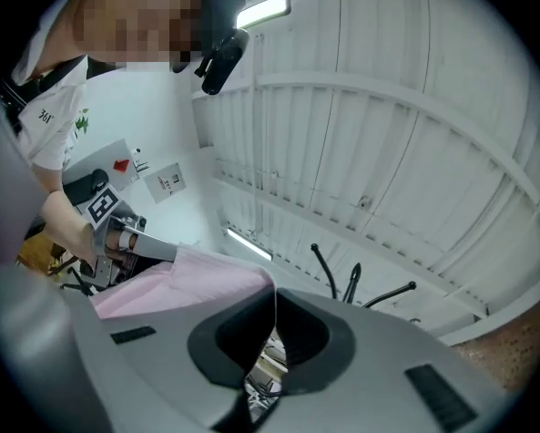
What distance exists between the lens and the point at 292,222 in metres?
2.15

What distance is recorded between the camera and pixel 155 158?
1.68 meters

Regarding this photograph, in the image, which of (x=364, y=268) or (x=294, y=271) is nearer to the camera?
(x=364, y=268)

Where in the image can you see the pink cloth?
(184, 279)

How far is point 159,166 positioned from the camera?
5.447 ft

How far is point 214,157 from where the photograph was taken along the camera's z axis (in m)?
2.41

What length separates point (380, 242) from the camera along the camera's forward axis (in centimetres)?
137.2

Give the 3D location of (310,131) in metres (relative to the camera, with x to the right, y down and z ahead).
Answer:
(0.407, -0.869, 1.247)

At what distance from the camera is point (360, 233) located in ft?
4.92

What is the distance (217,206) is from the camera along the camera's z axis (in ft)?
10.49

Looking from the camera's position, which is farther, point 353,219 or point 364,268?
point 364,268

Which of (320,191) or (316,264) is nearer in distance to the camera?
(320,191)

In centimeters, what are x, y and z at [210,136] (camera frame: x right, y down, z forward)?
(-108.6, -146.9, 220.6)

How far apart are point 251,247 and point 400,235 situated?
2.32 metres

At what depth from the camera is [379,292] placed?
171.5 cm

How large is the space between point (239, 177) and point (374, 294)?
10.331 ft

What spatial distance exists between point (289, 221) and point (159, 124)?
8.327 feet

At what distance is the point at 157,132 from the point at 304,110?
206.9 cm
